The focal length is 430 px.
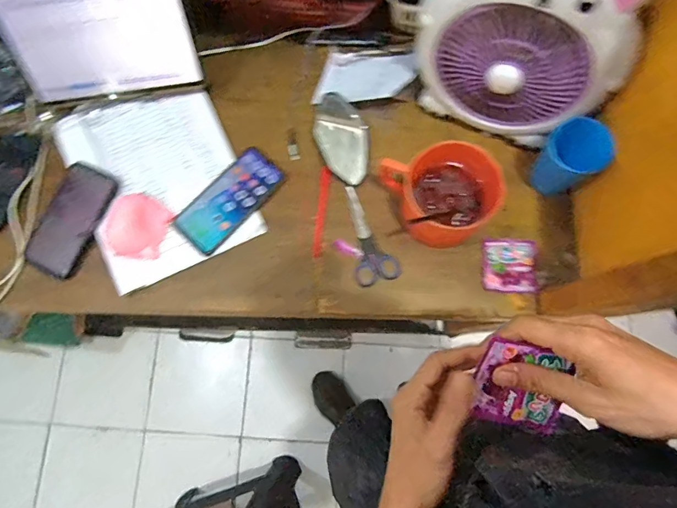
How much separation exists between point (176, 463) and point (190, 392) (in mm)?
205

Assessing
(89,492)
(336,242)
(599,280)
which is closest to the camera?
(599,280)

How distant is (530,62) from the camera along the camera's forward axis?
0.51 meters

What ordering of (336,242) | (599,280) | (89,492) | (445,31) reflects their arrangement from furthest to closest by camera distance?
(89,492), (336,242), (445,31), (599,280)

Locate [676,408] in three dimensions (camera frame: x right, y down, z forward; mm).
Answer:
(216, 98, 276)

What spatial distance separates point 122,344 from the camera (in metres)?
1.36

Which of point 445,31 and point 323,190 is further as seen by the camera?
point 323,190

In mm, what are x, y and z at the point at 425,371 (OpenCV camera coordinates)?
(75, 101, 374)

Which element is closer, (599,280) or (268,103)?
(599,280)

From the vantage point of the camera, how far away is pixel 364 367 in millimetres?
1340

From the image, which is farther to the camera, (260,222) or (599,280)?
(260,222)

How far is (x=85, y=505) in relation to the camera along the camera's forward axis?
4.070 ft

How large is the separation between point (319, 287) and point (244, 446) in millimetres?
893

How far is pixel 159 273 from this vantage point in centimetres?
62.4

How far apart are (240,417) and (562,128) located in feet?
3.84

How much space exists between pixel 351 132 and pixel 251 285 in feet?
0.88

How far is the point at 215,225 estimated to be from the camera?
2.080ft

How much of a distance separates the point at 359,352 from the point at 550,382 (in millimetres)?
1049

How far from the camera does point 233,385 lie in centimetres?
133.7

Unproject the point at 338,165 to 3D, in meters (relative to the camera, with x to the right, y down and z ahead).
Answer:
(0.000, -0.130, 0.639)

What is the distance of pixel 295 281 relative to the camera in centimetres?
64.5

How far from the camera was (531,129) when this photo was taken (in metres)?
0.61

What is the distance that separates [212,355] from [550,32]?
1.21 metres
